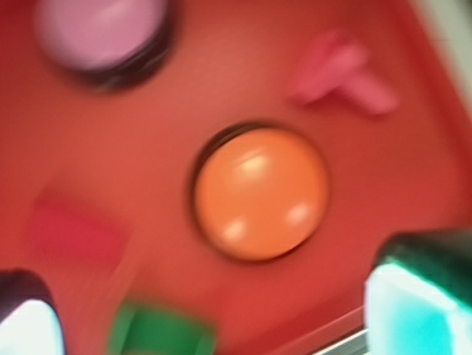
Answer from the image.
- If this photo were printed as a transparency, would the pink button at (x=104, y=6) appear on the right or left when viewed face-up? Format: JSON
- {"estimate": "left"}
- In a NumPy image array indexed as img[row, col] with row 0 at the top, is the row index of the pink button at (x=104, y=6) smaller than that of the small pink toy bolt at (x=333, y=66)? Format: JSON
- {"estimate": "yes"}
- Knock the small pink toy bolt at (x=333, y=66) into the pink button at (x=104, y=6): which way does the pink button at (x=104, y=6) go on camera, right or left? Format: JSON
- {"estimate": "left"}
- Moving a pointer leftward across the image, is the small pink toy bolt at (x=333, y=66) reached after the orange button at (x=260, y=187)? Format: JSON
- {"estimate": "no"}
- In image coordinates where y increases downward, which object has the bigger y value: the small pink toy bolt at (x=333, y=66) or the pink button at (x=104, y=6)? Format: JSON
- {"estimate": "the small pink toy bolt"}
